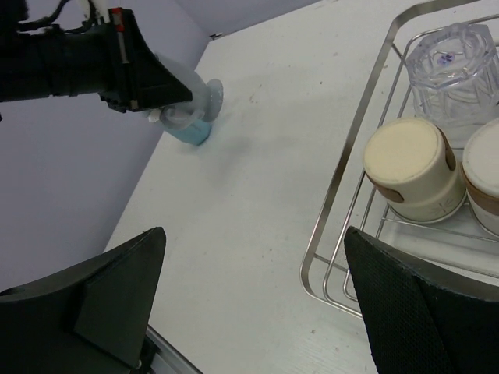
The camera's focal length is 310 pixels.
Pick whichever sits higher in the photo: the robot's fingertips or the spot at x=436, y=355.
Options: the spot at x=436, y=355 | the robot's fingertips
the robot's fingertips
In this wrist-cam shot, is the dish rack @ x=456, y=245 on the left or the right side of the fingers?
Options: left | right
right
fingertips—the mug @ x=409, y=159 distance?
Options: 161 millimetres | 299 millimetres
161 millimetres
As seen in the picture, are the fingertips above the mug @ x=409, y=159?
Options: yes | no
no
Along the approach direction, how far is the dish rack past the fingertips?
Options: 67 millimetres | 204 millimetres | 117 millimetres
67 millimetres
